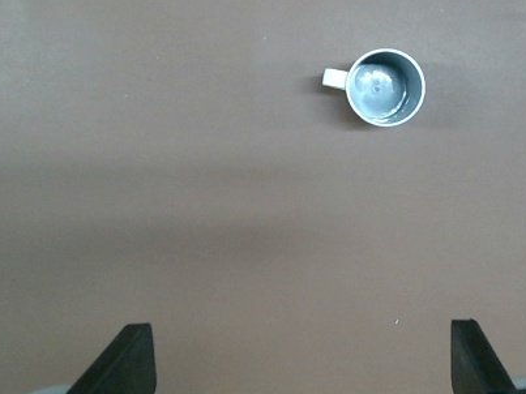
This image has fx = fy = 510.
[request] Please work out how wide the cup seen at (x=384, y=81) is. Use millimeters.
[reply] Approx. 92 mm
